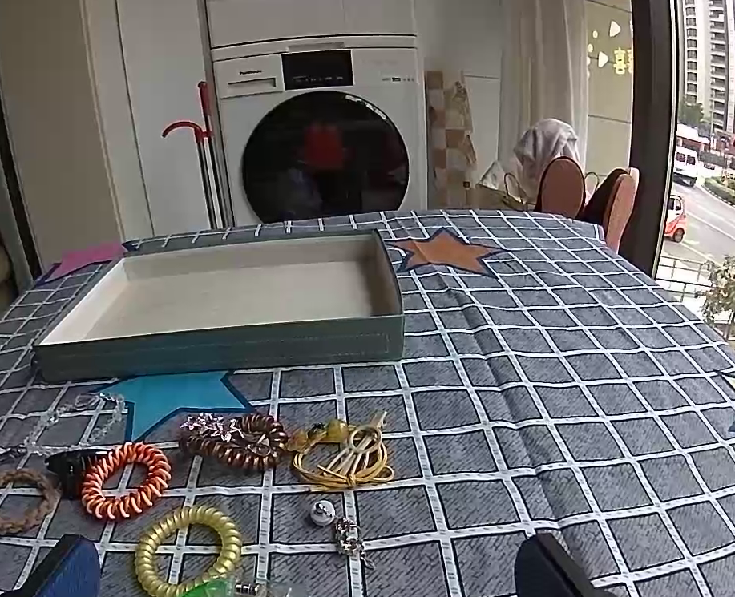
What's the camera depth reading for the spot at pixel <137, 233>? [inches] -> 51.2 in
What's the camera depth reading for the spot at pixel <212, 214>? [inches] -> 50.1 in
What's the camera depth reading for the tray at <231, 341>? [inches] -> 13.3 in
What's the camera depth reading for the spot at pixel <487, 47>? [inches] -> 59.7 in
What's the camera depth reading for the spot at pixel <314, 10>? [inches] -> 49.5 in
What's the camera depth reading for the spot at pixel <718, 445>? [inches] -> 10.4 in
Report the depth difference of the spot at pixel <240, 273> with respect to the spot at pixel <413, 587>. [inches] -> 13.0 in
